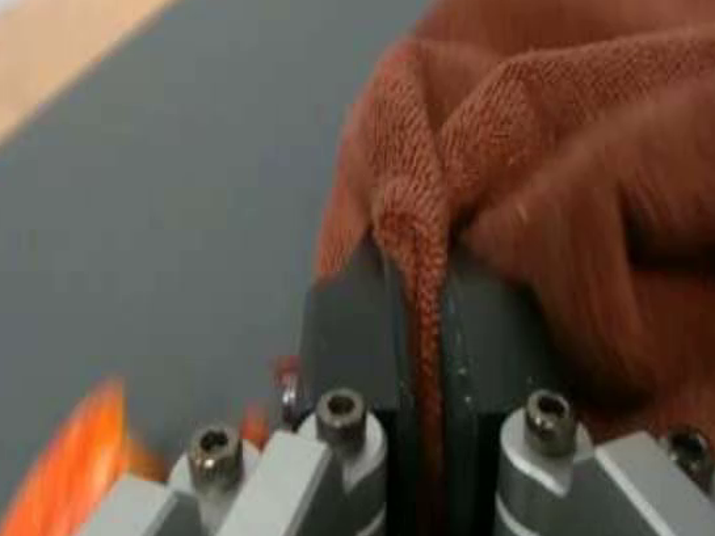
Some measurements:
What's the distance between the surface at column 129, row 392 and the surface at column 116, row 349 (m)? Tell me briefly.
That's roughly 0.019 meters.

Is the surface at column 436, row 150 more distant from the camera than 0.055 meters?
Yep

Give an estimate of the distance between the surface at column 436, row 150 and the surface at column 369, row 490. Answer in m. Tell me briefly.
Close to 0.059 meters.

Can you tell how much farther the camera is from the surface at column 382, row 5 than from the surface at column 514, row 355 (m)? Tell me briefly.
It's 0.190 meters farther away.

